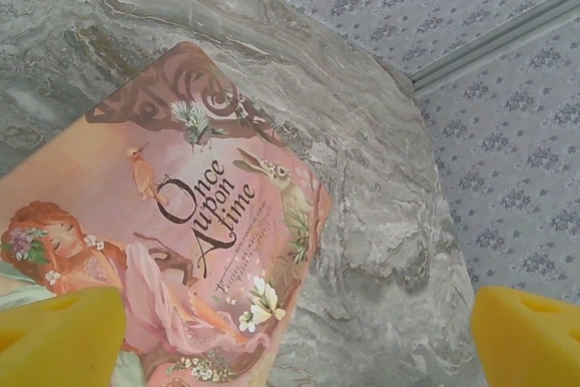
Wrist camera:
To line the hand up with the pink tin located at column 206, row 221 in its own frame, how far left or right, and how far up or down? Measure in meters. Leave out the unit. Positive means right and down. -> (-0.055, 0.067)
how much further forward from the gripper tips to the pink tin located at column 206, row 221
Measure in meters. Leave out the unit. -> 0.135
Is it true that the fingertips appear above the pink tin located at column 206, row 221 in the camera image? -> no
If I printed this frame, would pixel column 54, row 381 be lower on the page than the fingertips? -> yes
